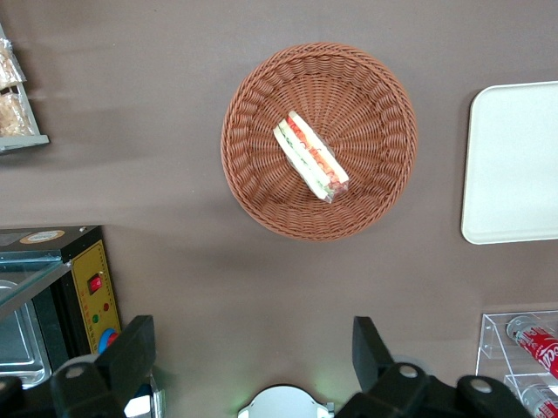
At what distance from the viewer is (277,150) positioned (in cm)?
54.9

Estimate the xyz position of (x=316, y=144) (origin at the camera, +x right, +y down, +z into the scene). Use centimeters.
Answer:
(5.0, -9.8, 47.8)

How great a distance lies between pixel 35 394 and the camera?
10.2cm

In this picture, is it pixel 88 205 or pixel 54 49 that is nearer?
pixel 54 49

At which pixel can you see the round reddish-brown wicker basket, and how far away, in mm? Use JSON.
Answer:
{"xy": [262, 192], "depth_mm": 564}

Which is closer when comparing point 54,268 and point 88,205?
point 54,268

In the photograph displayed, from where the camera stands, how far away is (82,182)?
0.58 m

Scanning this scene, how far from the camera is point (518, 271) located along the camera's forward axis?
2.044 feet

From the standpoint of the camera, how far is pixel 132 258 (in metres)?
0.62

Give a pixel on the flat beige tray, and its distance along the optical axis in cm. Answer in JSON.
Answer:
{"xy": [514, 166], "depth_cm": 56.7}

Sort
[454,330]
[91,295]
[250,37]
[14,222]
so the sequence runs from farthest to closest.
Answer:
[454,330] → [14,222] → [91,295] → [250,37]

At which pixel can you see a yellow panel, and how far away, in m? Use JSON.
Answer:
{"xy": [91, 292], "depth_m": 0.560}

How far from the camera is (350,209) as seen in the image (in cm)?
56.5

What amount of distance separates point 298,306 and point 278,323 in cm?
5.3

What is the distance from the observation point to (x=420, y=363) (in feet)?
2.23

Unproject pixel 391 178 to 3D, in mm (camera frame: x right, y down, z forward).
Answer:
(174, -55, 533)

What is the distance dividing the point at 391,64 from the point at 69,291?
0.60 meters

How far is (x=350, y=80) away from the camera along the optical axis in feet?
1.70

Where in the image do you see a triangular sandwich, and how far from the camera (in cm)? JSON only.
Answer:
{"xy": [311, 157], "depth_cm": 47.4}

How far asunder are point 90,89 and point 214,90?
0.651 ft

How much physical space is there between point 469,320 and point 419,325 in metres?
0.10
